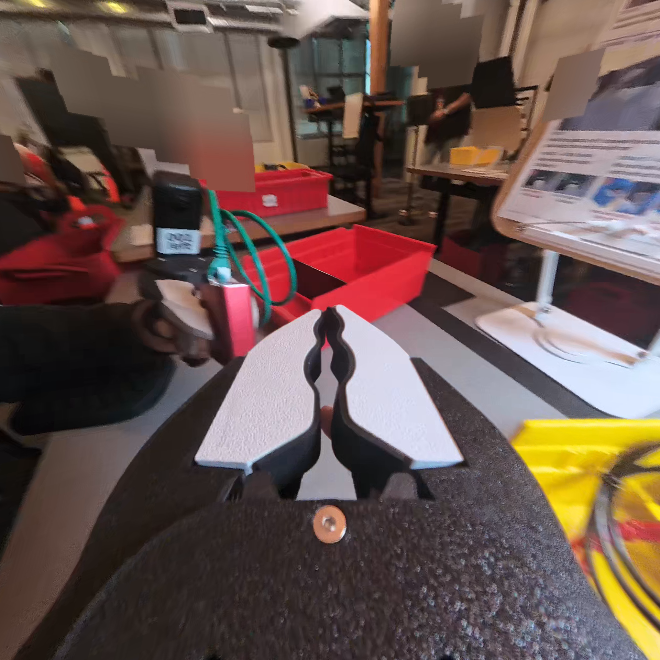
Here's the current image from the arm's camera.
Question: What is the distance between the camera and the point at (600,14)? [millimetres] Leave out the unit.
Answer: 3036

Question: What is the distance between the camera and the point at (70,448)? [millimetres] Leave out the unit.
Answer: 318

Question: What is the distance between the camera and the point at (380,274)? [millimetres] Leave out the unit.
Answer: 428

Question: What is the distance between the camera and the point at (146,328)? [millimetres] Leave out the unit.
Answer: 278

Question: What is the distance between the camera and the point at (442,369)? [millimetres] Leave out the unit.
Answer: 393

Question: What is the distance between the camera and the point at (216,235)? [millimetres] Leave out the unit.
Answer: 203

